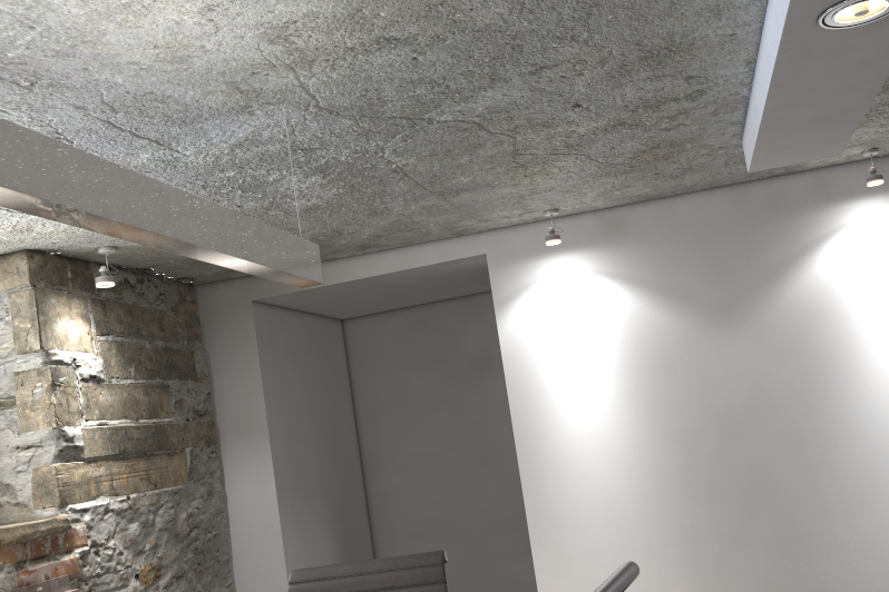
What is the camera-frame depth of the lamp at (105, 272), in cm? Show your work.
Opposite edges: (105, 245), (105, 289)
Real size across the view ≈ 18.3 cm
Size in the image = 289 - 245 = 44 px
Focal length ≈ 990 px
Depth = focal length × real size / size in the image = 990 × 18.3 / 44 = 411.8 cm
